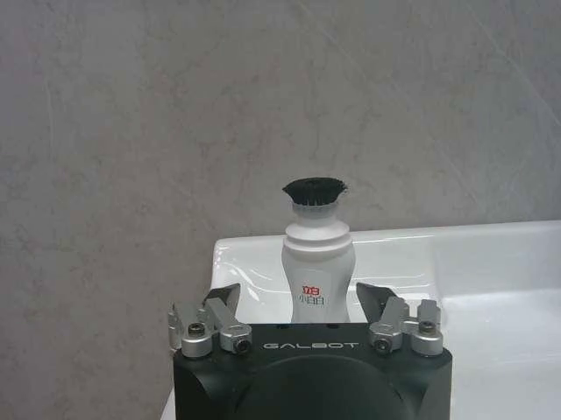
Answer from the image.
(1) Tell me the distance between the bristly black cap near [315, 191] and pixel [494, 202]. Use millimeters. Number only.
Solution: 273
(2) Tell me the distance between pixel [505, 390] and pixel [101, 400]. Use millimeters. Number only.
Solution: 423
(3) Tell me the distance between pixel [314, 293] and pixel [25, 357]. Use millimeters. Number only.
Solution: 389
(4) Tell me the distance between pixel [22, 385] and pixel [84, 126]. Use millimeters. Number only.
Solution: 315
